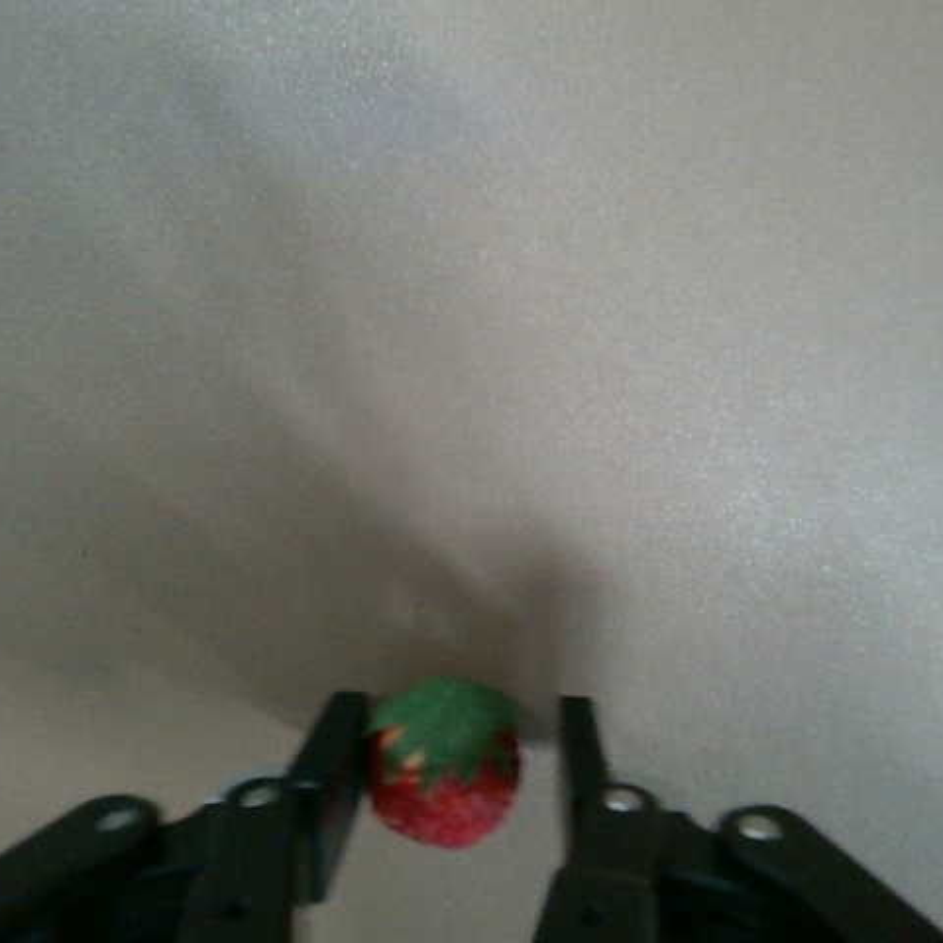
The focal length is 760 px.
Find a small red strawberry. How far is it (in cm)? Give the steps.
Position in the image: (444, 735)
Edges: (440, 676), (449, 845)
Apparent size = sqrt((449 - 440)**2 + (845 - 676)**2) = 169 px
Actual size ~ 3.2 cm
Depth = focal length * actual size / apparent size = 760 * 3.2 / 169 = 14.4 cm
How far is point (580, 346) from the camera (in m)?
0.15
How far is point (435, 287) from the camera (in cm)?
14.4
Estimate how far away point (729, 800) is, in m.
0.17
